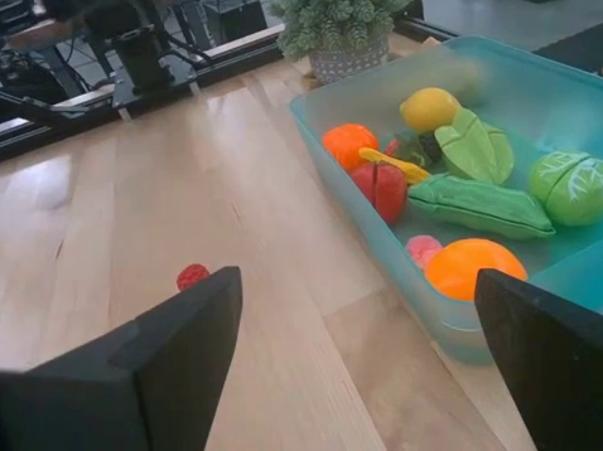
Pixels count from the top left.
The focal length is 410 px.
- Are my fingertips within 10 cm of the green pod near (476, 204)?
- no
- Are my fingertips within 40 cm of the lemon?
- yes
